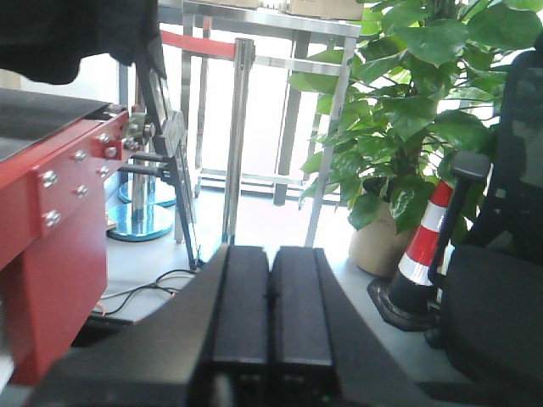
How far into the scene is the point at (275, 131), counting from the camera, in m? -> The depth is 2.175 metres.
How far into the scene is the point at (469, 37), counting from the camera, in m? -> The depth is 1.238 metres.
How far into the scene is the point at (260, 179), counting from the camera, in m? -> The depth is 2.164 metres.
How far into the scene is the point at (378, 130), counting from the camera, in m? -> The depth is 1.442 metres.
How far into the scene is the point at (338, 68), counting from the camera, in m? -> The depth is 1.461 metres.
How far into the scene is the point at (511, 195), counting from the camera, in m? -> The depth is 1.076 metres.
